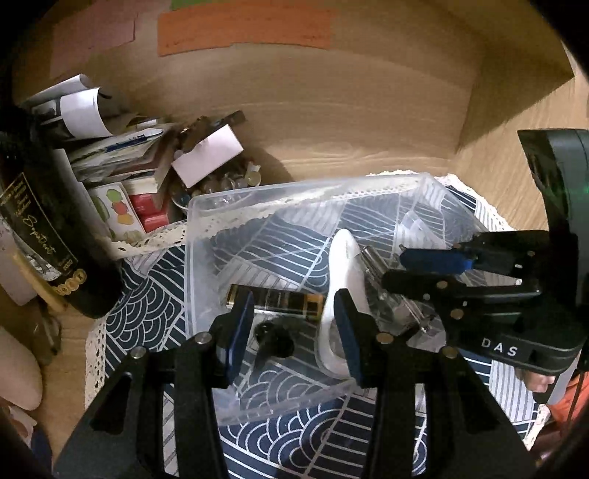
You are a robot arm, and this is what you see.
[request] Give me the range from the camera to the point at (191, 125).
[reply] Around 8.7 in.
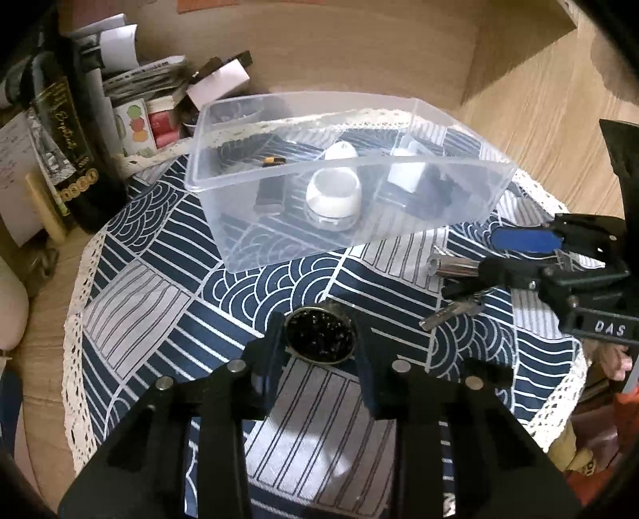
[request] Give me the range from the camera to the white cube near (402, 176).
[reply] Around 5.1 in.
